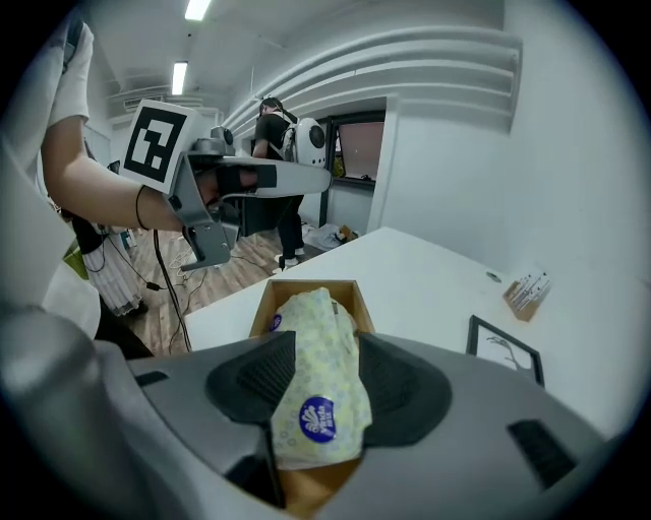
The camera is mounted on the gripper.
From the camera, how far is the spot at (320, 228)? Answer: 213.6 cm
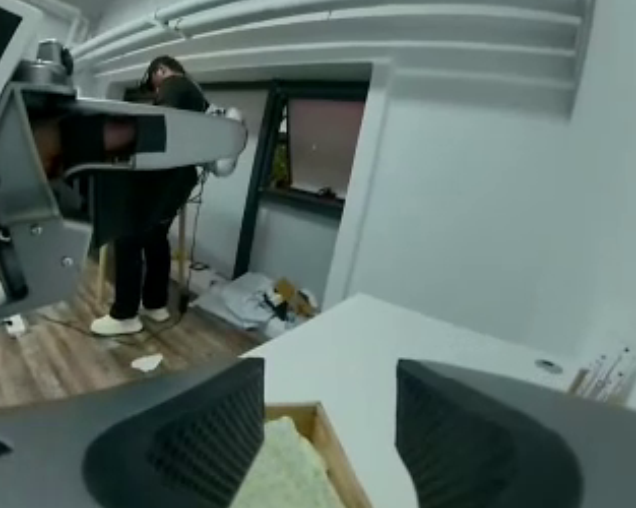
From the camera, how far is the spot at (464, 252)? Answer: 132.4 cm
